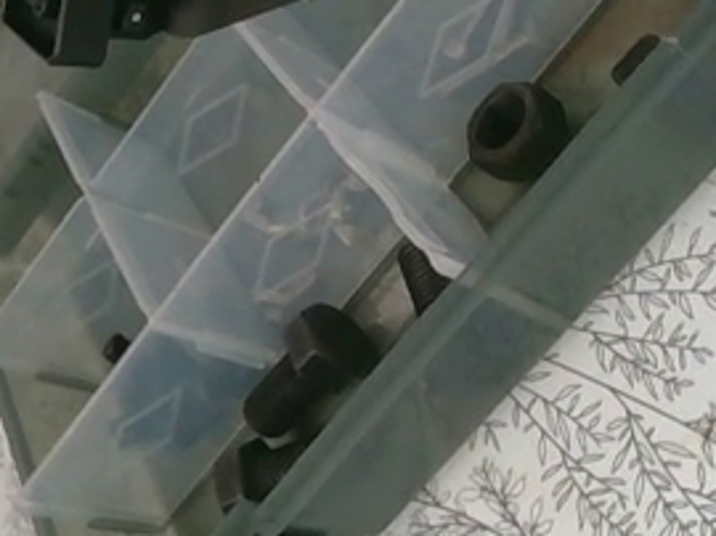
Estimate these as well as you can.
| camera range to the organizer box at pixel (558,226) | 23 cm |
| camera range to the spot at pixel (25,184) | 38 cm |
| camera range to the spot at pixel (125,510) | 32 cm |
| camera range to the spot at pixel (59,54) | 18 cm |
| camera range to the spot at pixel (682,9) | 27 cm |
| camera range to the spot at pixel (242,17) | 22 cm |
